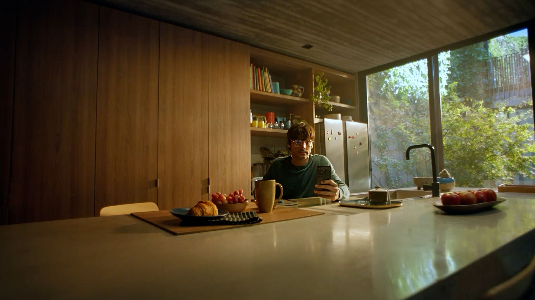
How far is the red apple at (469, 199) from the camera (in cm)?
111.6
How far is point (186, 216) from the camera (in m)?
0.893
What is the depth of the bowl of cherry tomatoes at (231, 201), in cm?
110.8
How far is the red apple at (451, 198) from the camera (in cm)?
111.4
